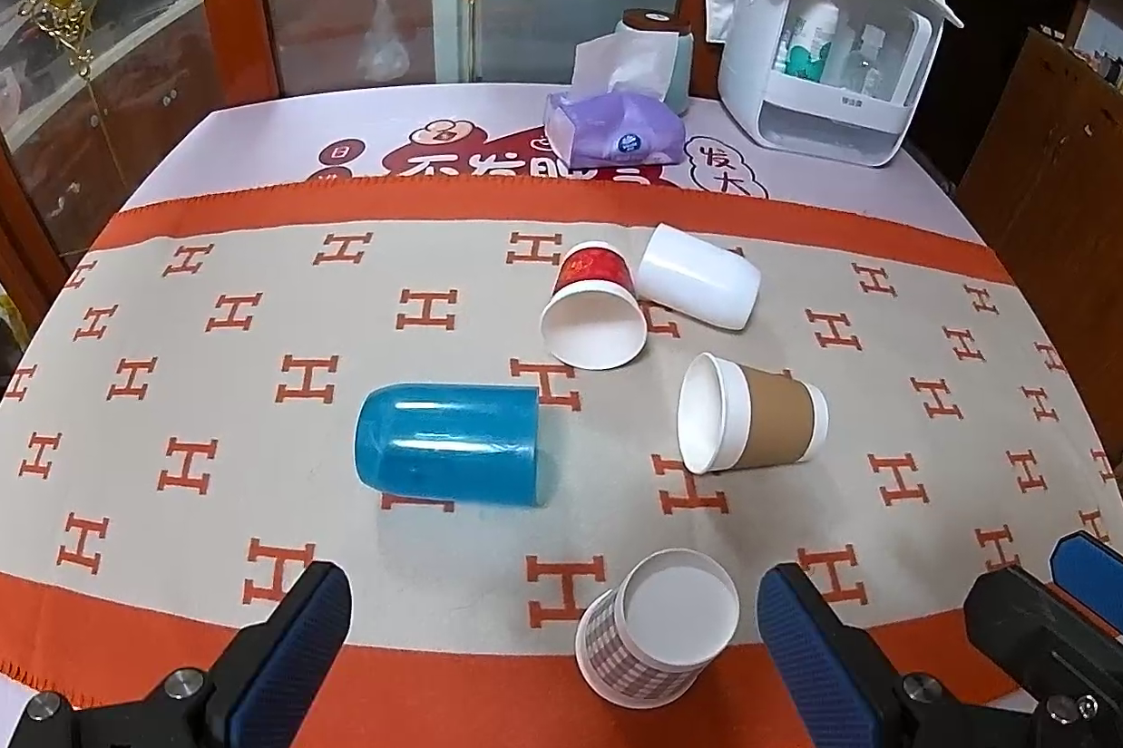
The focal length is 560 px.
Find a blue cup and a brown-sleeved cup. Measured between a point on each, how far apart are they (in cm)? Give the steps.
Blue cup: pixel (451, 444), depth ≈ 29.9 cm
Brown-sleeved cup: pixel (748, 427), depth ≈ 31.6 cm
Difference in the image plane ≈ 17.1 cm
Depth difference = 31.6 - 29.9 = 1.7 cm
Distance = √(difference in the image plane² + depth difference²) = √(17.1² + 1.7²) = 17.2 cm
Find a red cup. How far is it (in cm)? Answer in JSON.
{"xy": [593, 316], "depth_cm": 37.8}
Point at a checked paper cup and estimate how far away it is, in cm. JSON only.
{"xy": [655, 638], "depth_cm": 21.9}
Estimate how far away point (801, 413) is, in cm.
32.6
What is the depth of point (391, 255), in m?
0.465
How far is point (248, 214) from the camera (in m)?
0.499
